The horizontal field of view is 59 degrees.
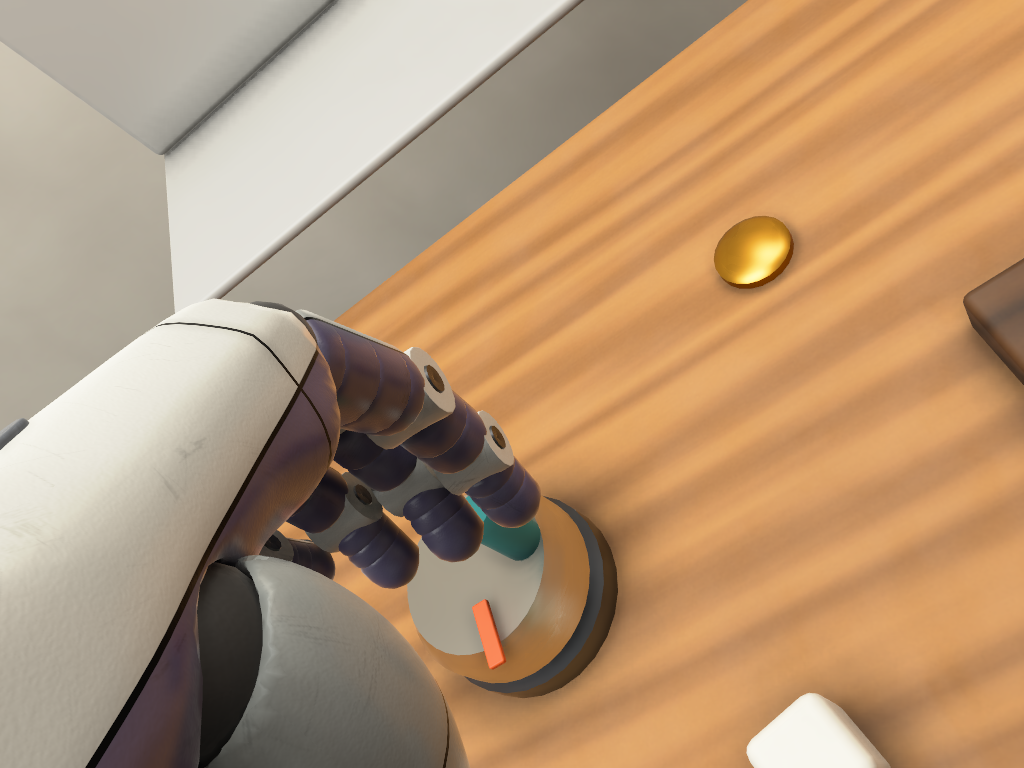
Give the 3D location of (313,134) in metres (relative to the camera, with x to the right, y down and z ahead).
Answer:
(-0.153, -0.193, 0.697)

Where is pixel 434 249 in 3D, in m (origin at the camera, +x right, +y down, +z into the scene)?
(-0.052, -0.090, 0.606)

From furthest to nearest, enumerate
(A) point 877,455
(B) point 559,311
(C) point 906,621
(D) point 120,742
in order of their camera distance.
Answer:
(B) point 559,311
(A) point 877,455
(C) point 906,621
(D) point 120,742

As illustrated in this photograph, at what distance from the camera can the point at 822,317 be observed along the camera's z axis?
1.388 ft

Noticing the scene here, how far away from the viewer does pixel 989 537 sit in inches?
13.54

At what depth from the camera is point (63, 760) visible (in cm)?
7.0

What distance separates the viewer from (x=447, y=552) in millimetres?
211

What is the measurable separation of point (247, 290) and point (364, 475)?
56.18 inches

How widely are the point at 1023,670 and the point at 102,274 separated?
4.699 feet

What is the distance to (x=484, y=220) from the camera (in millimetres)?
590

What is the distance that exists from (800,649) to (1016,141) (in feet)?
0.808

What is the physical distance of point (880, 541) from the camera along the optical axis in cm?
36.6

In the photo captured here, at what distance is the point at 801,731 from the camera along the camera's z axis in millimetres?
320

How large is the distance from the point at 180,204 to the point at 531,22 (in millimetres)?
355

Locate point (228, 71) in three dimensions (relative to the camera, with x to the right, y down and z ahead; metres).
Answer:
(-0.247, -0.272, 0.787)

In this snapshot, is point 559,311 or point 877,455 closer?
point 877,455

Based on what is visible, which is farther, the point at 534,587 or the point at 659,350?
the point at 659,350

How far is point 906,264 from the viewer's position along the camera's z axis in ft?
1.347

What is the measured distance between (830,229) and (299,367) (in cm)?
37.0

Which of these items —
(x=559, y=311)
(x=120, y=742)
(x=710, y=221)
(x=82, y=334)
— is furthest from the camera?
(x=82, y=334)

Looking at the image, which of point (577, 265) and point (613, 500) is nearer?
point (613, 500)

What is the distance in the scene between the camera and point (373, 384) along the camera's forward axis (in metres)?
0.160
